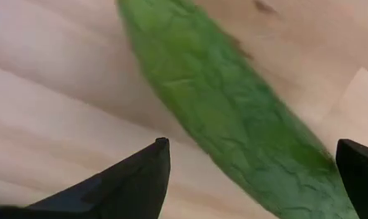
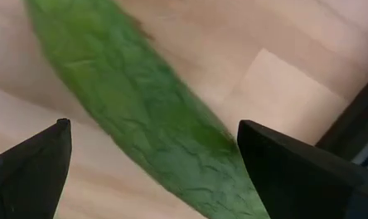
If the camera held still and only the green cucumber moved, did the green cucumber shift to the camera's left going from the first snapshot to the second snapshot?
Yes.
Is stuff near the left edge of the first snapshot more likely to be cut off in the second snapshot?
Yes.
